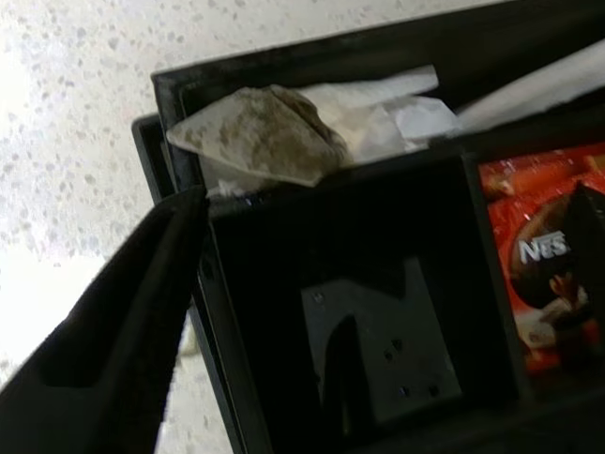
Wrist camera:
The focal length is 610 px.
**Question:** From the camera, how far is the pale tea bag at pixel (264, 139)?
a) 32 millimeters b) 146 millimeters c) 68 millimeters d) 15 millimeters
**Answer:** b

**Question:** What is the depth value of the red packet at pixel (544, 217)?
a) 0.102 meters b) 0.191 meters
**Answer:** b

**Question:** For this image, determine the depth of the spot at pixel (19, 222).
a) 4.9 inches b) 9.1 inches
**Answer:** b

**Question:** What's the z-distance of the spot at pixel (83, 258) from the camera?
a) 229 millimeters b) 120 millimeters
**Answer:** a

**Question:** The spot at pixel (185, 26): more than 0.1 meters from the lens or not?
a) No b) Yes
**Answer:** b

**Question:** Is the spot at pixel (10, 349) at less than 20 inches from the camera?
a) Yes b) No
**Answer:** a

